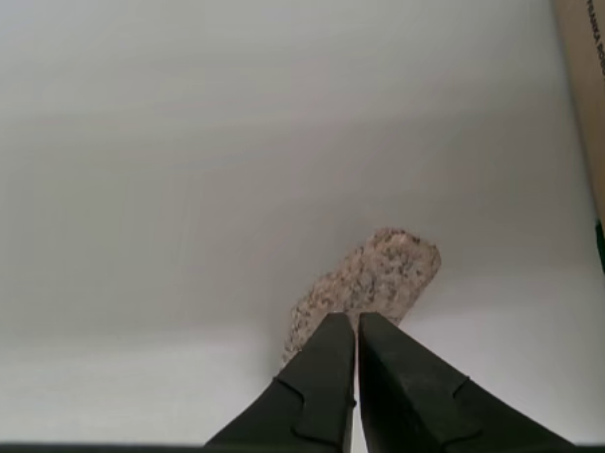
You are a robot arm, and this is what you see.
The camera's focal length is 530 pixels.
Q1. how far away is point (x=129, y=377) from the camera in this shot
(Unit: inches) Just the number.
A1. 7.1

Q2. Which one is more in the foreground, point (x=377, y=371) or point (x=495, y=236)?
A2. point (x=377, y=371)

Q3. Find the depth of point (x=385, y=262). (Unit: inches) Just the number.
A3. 6.3

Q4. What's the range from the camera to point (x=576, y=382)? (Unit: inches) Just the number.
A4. 7.7

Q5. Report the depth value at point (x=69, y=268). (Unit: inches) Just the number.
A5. 7.4

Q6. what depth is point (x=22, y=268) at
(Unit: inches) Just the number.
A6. 7.2

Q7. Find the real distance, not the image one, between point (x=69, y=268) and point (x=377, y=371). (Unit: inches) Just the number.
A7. 5.7

